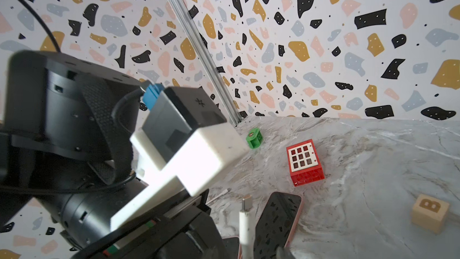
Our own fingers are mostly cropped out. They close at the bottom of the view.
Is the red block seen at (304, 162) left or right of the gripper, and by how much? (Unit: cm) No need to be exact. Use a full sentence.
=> Relative to the jaws, the side-to-side position of the red block seen at (304, 162) is 12 cm to the right.
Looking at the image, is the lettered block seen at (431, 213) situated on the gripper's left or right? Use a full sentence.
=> To line up with the lettered block seen at (431, 213), the gripper must shift right.
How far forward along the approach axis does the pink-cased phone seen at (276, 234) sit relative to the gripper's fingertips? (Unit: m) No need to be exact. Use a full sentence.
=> Along the gripper's pointing direction, the pink-cased phone seen at (276, 234) lies ahead of the fingertips by 0.17 m.
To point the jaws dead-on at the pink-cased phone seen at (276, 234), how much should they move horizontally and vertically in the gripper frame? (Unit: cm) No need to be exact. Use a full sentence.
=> In the gripper's own frame, pointing the fingers straight at the pink-cased phone seen at (276, 234) calls for a shift of 5 cm to the right and 18 cm down.
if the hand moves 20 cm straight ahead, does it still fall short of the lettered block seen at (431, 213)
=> no
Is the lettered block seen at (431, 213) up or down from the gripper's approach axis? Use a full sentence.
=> For pointing at the lettered block seen at (431, 213), the required vertical shift in gripper coordinates is down.
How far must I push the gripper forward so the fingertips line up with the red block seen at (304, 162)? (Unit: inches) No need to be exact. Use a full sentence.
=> The forward offset of the red block seen at (304, 162) from the gripper's fingertips along the gripper's pointing direction is 11 in.
